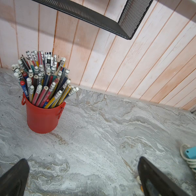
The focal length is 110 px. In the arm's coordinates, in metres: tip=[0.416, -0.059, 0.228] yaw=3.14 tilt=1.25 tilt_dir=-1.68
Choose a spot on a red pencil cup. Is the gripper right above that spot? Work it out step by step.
Red pencil cup: at (41, 118)
Spot straight below the gripper: (54, 192)
Error right in the picture ≈ -0.059 m
Error up in the picture ≈ 0.119 m
Picture right, in the arm's axes = (cos(yaw), sin(yaw)) = (cos(3.14), sin(3.14)) = (-1.000, 0.002)
Picture up, in the arm's axes = (-sin(yaw), cos(yaw)) = (-0.002, -1.000)
Move = error right × picture right + error up × picture up = -0.059 × (-1.000, 0.002) + 0.119 × (-0.002, -1.000) = (0.059, -0.119) m
New position = tip + move = (0.416, -0.059) + (0.059, -0.119) = (0.475, -0.178) m
Length of the move = √(0.059² + (-0.119)²) = 0.133 m
Lined up (within 0.02 m)? 0.133 ≥ 0.02, so no
